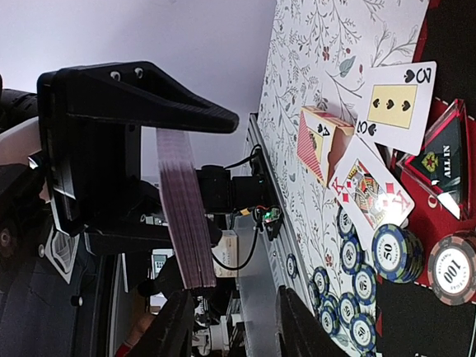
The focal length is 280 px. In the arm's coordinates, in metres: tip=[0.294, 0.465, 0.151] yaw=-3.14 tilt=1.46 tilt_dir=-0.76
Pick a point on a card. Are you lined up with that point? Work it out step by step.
Card: at (394, 105)
Spot straight below the gripper: (455, 260)
Offset right in the image ~ -0.037 m
Offset up in the image ~ 0.110 m
Image right, in the arm's axes = (cos(yaw), sin(yaw)) = (cos(-3.14), sin(-3.14)) = (-1.000, -0.002)
Image up, in the arm's axes = (-sin(yaw), cos(yaw)) = (0.002, -1.000)
Move = offset right * image right + offset up * image up = -0.037 * (-1.000, -0.002) + 0.110 * (0.002, -1.000) = (0.037, -0.110) m
New position = tip + move = (0.294, 0.465) + (0.037, -0.110) = (0.331, 0.355) m
Distance to move = sqrt(0.037**2 + (-0.110)**2) = 0.116 m
Lined up (within 0.02 m)? 0.116 >= 0.02, so no
